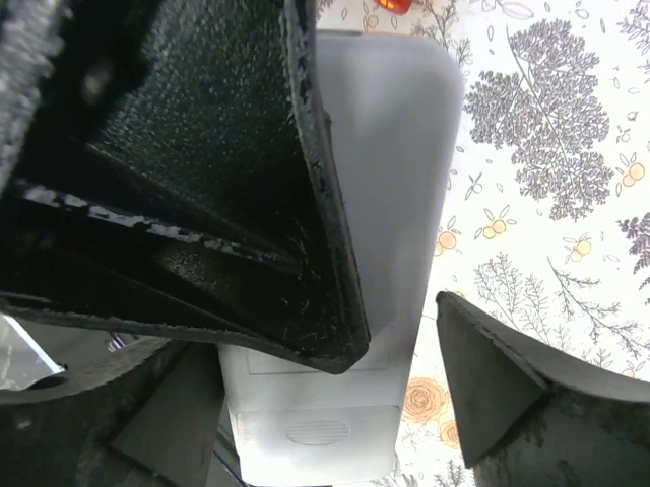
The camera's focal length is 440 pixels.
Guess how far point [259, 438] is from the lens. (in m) 0.133 m.
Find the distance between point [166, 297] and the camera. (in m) 0.085 m.
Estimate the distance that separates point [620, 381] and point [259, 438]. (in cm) 10.0 cm.
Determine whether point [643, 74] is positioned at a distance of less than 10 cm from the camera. No.
